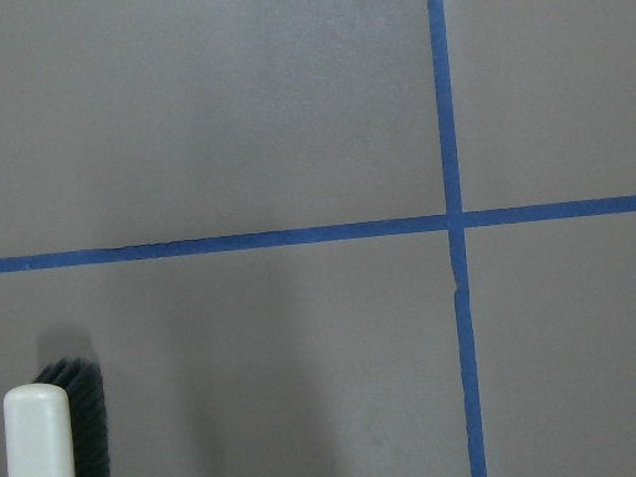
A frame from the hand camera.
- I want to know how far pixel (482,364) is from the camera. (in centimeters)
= 37.0
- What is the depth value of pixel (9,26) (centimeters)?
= 38.9
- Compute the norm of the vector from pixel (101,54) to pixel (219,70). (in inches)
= 3.2
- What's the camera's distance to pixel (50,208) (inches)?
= 15.3
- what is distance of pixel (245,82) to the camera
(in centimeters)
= 38.0
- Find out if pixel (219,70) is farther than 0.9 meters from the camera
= no
